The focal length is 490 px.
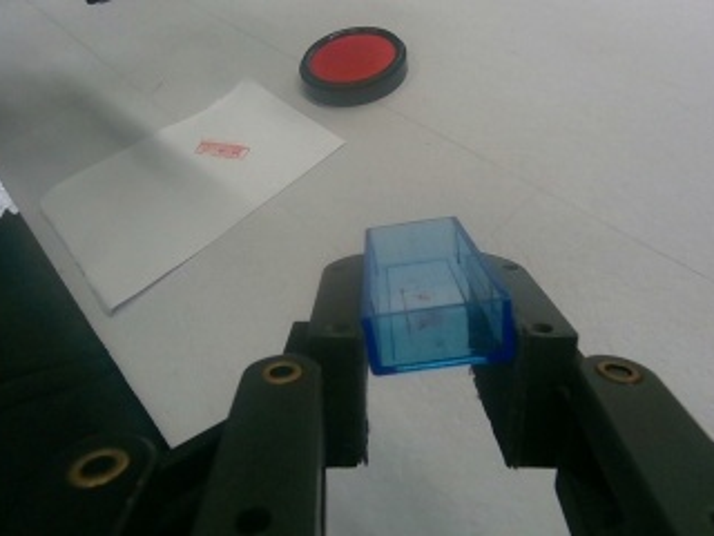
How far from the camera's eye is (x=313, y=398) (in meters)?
0.065

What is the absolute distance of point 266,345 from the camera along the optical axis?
21.3 centimetres

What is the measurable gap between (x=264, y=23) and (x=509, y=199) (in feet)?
0.845

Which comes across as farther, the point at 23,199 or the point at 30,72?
the point at 30,72

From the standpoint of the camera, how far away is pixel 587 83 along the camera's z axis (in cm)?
27.4

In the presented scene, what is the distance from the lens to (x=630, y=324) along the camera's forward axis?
187 millimetres

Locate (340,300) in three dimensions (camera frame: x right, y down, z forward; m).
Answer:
(-0.003, 0.006, 0.090)

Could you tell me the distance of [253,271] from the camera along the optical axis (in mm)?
238

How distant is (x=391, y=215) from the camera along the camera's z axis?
243mm

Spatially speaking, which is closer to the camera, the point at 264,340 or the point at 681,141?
the point at 264,340

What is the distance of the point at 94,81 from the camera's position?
368 mm

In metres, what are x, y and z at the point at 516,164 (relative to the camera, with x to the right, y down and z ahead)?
(0.083, -0.054, 0.248)

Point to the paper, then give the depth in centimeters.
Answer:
(181, 186), 28.2 centimeters

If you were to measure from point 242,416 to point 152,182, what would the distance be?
0.259 meters

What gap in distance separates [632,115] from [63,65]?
41.0 centimetres

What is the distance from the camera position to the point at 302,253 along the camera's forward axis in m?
0.238

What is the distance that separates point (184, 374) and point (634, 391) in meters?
0.187

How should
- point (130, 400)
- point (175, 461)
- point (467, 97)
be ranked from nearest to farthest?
point (175, 461)
point (130, 400)
point (467, 97)
